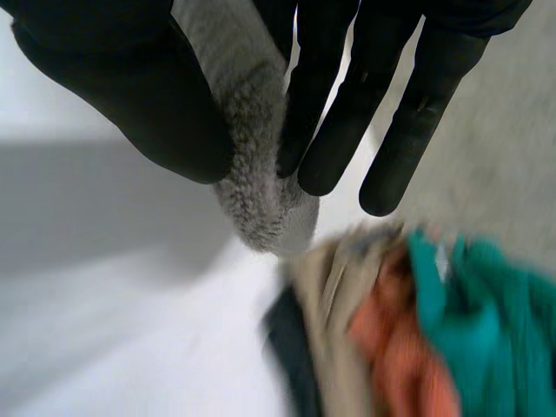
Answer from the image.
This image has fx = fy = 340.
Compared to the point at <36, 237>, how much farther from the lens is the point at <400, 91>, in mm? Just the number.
438
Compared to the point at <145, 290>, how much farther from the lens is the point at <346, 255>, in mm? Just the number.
58
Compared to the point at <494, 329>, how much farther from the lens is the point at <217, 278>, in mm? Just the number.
72
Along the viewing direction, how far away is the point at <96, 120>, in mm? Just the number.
205
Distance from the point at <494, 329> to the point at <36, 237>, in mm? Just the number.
242
